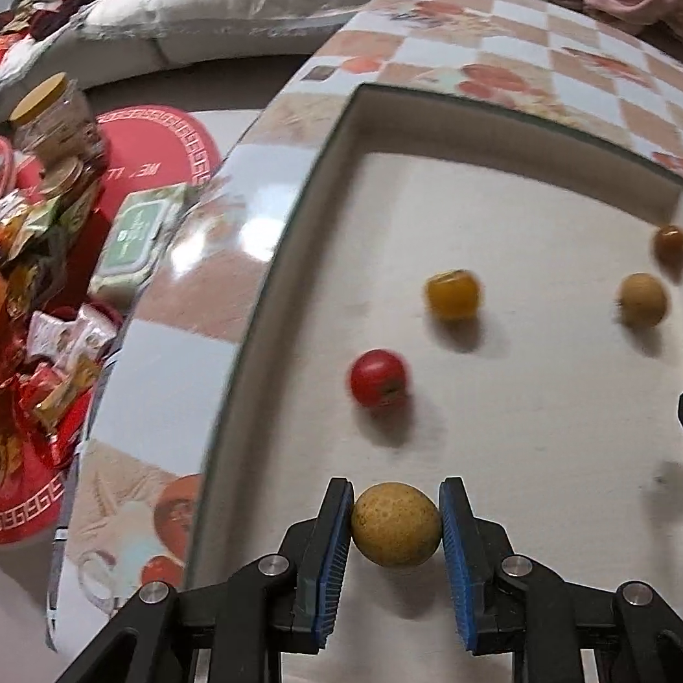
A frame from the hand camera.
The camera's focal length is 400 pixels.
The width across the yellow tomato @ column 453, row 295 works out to 0.021 metres.
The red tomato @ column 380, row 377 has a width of 0.021 metres.
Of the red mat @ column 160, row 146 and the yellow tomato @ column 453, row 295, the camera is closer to the yellow tomato.
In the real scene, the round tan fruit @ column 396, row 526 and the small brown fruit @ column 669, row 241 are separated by 0.208 metres, point to point.
